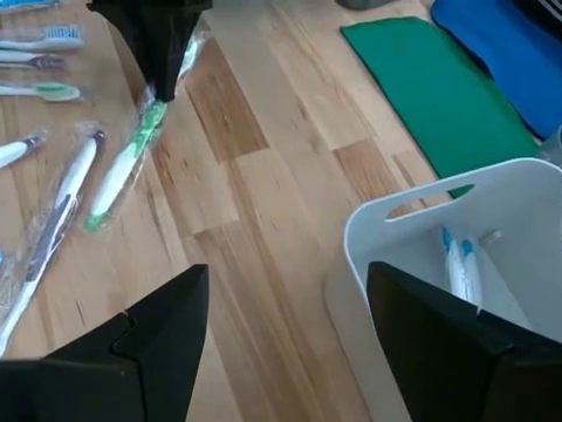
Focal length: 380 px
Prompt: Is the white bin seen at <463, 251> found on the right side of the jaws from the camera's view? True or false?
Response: True

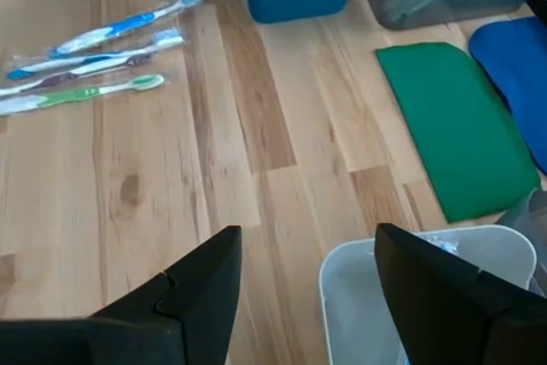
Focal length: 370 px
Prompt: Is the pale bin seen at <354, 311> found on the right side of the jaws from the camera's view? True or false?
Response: True

